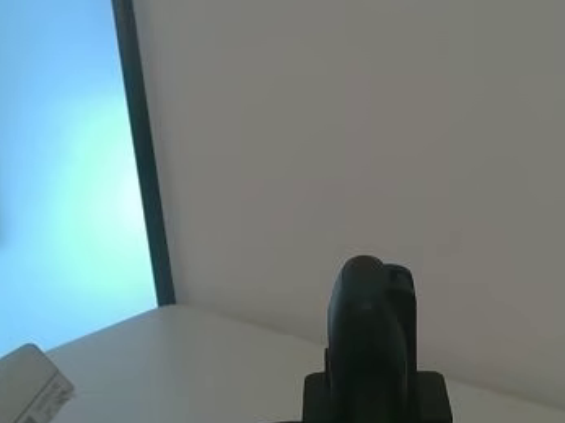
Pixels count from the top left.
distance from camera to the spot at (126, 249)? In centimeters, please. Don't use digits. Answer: eighty-five centimetres
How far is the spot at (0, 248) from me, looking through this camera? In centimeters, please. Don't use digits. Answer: one hundred eight centimetres
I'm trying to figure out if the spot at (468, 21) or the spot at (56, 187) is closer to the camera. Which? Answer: the spot at (468, 21)
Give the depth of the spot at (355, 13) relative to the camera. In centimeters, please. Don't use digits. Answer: fifty-three centimetres
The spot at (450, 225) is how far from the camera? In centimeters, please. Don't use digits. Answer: fifty-one centimetres
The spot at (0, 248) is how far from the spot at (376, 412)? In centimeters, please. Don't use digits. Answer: one hundred five centimetres
